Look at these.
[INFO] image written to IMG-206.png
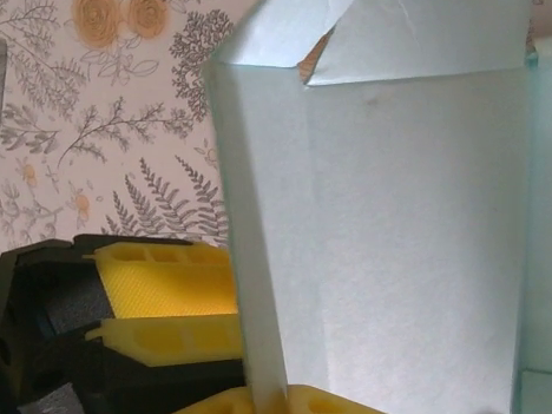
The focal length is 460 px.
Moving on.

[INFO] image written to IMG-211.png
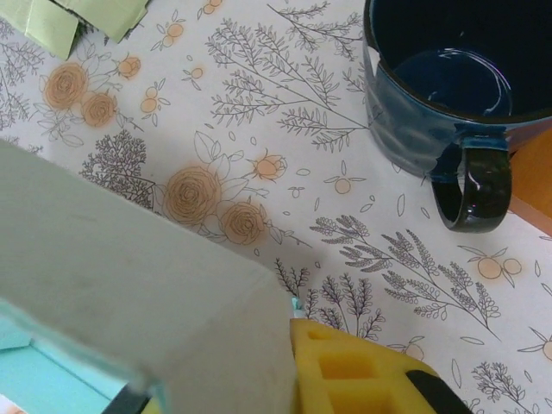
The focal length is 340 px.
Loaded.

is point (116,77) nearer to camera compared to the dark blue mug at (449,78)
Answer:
no
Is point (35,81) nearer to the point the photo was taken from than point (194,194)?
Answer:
no
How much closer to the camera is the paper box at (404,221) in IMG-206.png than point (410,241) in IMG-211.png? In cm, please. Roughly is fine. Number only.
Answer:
5
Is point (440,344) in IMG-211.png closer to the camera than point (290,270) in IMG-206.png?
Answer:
no
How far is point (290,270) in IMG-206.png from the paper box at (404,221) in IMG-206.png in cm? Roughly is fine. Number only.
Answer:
5
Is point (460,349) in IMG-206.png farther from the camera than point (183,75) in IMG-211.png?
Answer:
no
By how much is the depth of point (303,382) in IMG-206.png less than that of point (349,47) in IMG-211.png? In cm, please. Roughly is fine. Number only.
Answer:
11
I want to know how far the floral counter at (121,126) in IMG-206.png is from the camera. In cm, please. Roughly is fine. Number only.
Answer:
30
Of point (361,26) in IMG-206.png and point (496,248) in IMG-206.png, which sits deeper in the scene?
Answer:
point (496,248) in IMG-206.png
